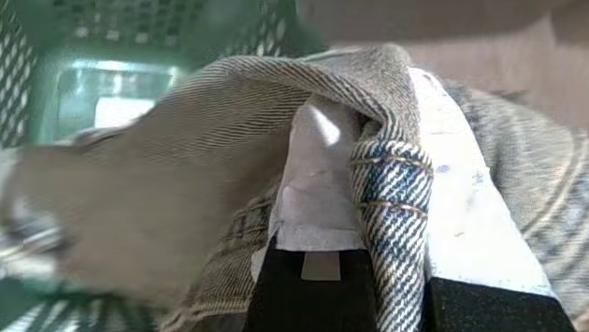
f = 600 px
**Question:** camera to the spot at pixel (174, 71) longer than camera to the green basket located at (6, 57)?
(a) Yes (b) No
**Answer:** a

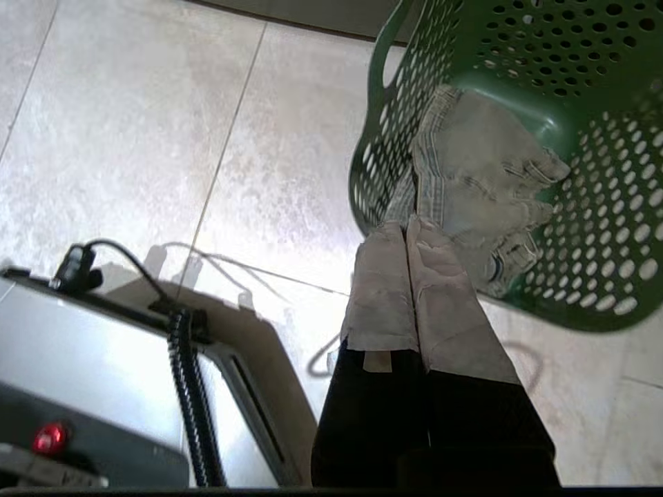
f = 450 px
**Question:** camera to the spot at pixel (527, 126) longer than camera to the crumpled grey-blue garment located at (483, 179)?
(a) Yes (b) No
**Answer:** a

